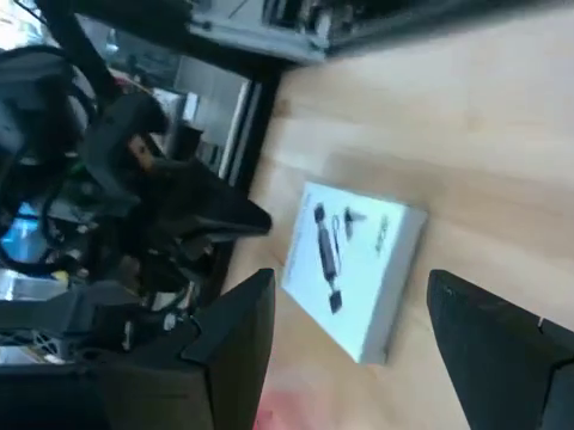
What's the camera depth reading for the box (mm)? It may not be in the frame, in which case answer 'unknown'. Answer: Roughly 209 mm from the viewpoint.
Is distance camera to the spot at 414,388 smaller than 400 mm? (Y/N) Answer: Y
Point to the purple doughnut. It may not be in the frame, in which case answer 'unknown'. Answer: unknown
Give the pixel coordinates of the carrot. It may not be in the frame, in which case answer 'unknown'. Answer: unknown
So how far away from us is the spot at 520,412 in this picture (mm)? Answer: I'd say 63 mm.
